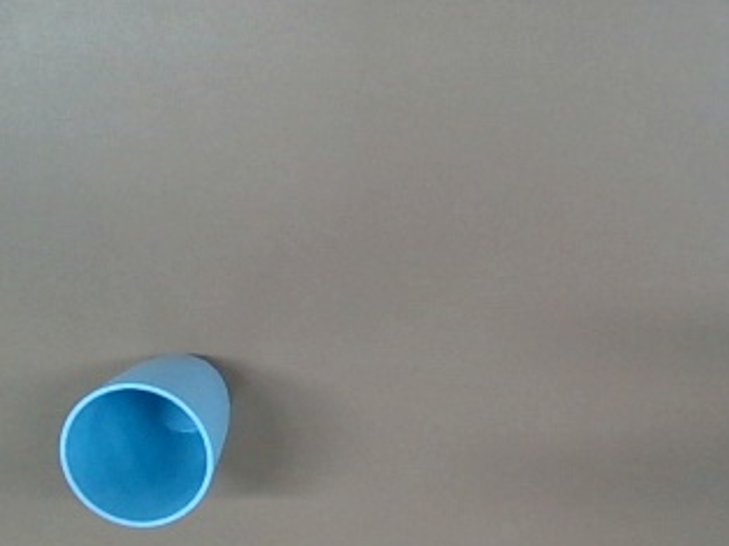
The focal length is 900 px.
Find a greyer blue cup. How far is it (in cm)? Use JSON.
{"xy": [142, 442], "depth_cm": 53.7}
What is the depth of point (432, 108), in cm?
51.6
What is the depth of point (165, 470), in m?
0.522
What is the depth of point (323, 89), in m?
0.514
